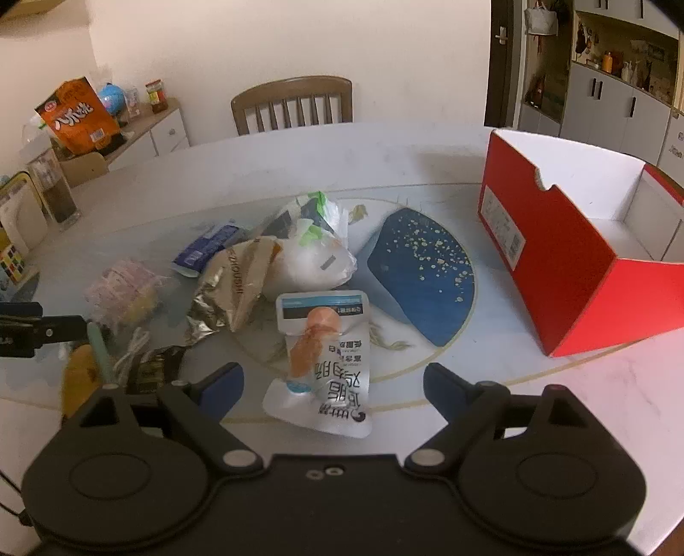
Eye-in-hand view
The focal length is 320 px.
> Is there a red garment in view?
No.
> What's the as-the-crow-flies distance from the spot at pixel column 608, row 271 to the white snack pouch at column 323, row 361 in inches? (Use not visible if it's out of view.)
7.8 inches.
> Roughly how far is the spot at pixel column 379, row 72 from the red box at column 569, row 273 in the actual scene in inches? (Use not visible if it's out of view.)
46.9 inches.
